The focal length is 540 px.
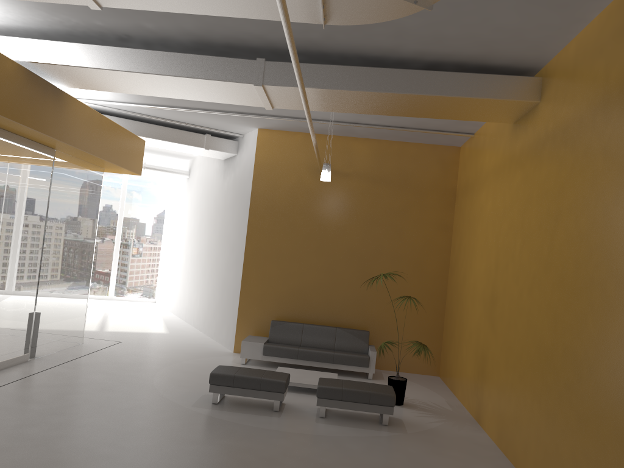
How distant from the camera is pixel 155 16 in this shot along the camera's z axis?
19.7 feet

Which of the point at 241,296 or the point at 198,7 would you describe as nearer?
the point at 198,7

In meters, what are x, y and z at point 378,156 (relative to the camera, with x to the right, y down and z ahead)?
(1.32, -1.53, 10.71)

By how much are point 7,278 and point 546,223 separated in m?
7.01

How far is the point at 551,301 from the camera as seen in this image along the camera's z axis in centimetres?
533

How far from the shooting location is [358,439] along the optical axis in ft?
20.4

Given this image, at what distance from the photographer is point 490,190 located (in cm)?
807

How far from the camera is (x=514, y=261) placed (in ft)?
21.7

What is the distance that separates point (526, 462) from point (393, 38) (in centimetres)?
467

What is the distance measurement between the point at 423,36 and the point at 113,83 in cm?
406

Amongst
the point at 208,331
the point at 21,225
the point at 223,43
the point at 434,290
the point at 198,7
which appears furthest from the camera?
the point at 208,331

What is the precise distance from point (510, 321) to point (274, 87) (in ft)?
13.1

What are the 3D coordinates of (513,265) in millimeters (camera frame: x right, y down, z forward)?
(2465, 392, 6615)

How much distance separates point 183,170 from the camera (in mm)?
15630

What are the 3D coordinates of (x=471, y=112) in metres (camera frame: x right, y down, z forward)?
(2.03, -1.55, 6.87)

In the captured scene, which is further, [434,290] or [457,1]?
[434,290]

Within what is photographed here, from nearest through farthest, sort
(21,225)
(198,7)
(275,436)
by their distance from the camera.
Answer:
(198,7)
(275,436)
(21,225)

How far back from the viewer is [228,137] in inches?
475

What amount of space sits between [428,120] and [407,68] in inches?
93.3

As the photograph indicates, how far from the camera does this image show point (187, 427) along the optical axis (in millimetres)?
6032

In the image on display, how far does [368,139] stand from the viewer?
1074cm

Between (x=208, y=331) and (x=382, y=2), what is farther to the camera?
(x=208, y=331)

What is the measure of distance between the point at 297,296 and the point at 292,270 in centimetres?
53
